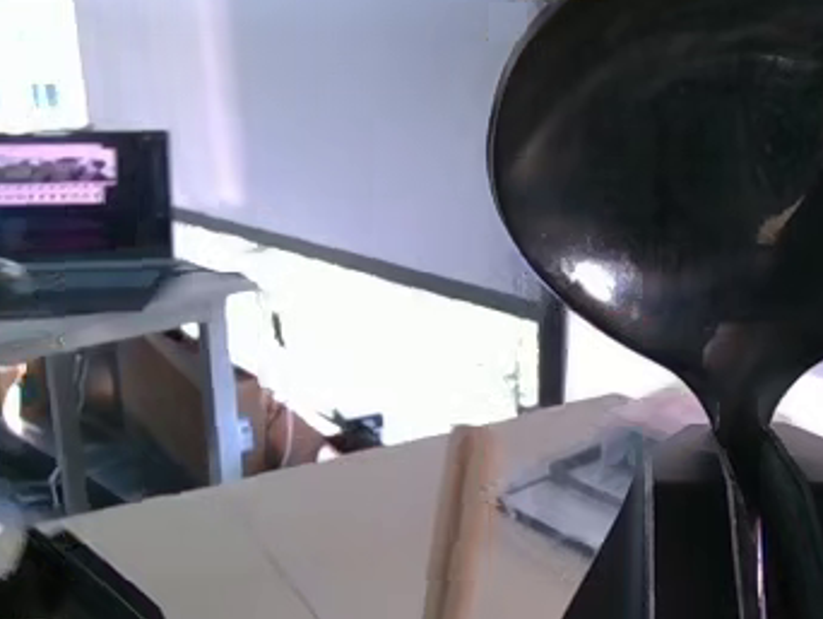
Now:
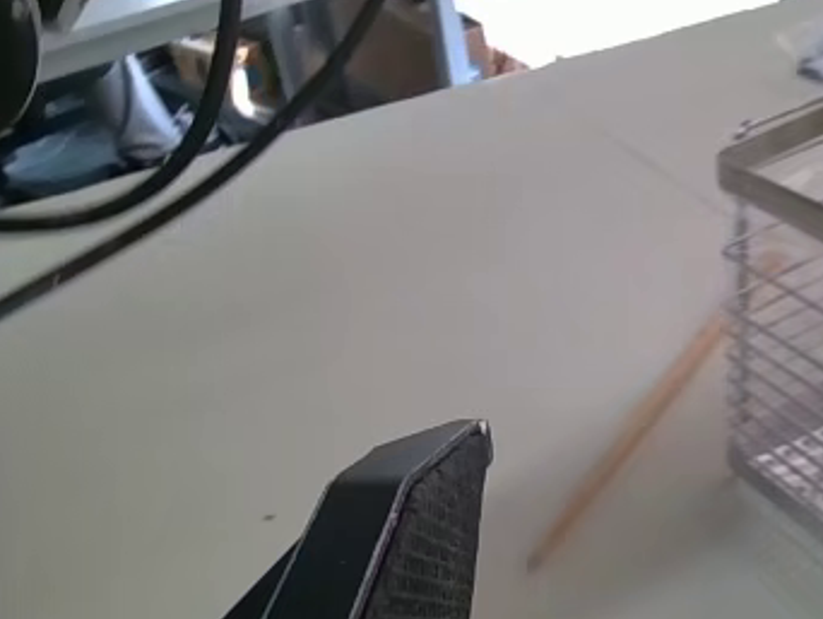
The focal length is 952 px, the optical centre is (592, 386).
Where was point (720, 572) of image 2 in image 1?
out of view
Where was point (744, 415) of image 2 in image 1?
out of view
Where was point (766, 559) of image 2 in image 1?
out of view
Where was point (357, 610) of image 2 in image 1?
on the gripper
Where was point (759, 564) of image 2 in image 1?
out of view
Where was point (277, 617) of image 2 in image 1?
on the gripper
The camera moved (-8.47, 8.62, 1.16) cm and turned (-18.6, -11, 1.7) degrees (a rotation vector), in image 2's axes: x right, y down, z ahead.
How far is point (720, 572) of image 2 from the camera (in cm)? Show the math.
Match in image 1: out of view, so can't triangulate
Depth ≈ 34.5 cm
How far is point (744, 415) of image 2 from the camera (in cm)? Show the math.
Match in image 1: out of view, so can't triangulate
Depth ≈ 36.7 cm
